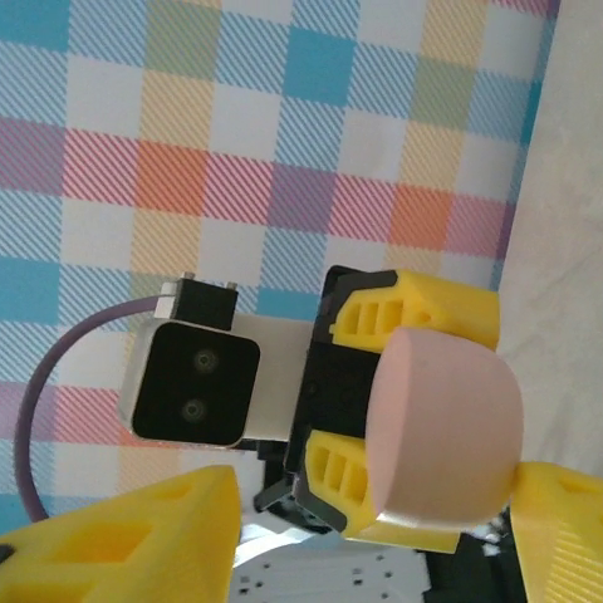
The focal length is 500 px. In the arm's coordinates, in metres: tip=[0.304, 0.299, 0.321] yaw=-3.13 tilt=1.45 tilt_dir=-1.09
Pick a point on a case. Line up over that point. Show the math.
Case: pixel (452, 421)
Where the gripper would land: (384, 490)
Error right in the picture ~ 0.014 m
Error up in the picture ~ 0.009 m
Picture right, in the arm's axes = (cos(yaw), sin(yaw)) = (cos(-3.13), sin(-3.13)) = (-1.000, -0.012)
Picture up, in the arm's axes = (-sin(yaw), cos(yaw)) = (0.012, -1.000)
Move = error right * picture right + error up * picture up = 0.014 * (-1.000, -0.012) + 0.009 * (0.012, -1.000) = (-0.014, -0.009) m
Target = tip + move = (0.304, 0.299) + (-0.014, -0.009) = (0.290, 0.290) m
Distance to move = sqrt((-0.014)**2 + (-0.009)**2) = 0.017 m
Lined up before moving (within 0.02 m)? 0.017 < 0.02, so yes
